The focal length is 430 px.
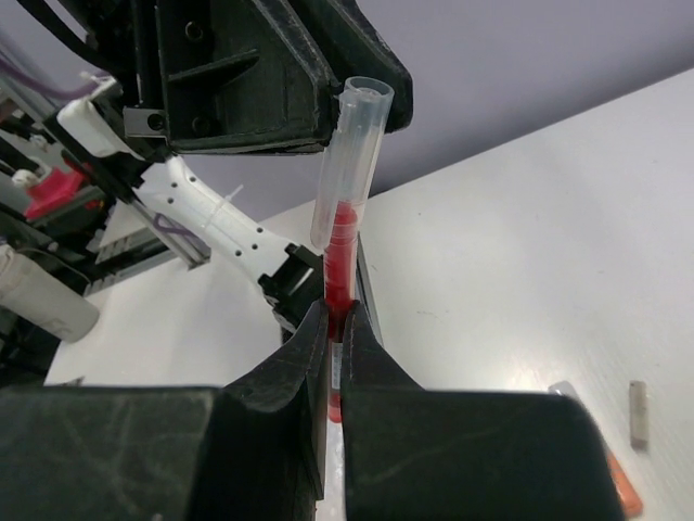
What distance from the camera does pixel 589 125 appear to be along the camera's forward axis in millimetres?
650

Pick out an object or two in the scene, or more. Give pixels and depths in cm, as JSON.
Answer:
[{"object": "red pen", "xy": [339, 261], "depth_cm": 13.3}]

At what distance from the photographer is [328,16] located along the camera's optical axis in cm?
11.7

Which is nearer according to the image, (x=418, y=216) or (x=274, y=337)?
(x=274, y=337)

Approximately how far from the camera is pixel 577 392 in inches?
16.52

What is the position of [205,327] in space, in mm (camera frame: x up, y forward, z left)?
(-113, 687, 244)

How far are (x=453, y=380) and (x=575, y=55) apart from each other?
550 millimetres

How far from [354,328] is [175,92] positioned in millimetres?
98

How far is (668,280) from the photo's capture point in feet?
1.491

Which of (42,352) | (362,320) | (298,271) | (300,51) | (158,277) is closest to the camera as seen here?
(300,51)

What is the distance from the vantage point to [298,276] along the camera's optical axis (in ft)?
1.522

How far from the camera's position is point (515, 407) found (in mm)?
33

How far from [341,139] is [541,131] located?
0.681 meters

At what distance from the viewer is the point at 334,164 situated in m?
0.107

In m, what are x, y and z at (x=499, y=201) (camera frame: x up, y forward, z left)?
(0.082, 0.620, -0.208)

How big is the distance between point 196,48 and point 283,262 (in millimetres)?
336

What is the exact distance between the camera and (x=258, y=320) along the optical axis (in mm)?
651

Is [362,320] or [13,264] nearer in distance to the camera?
[362,320]
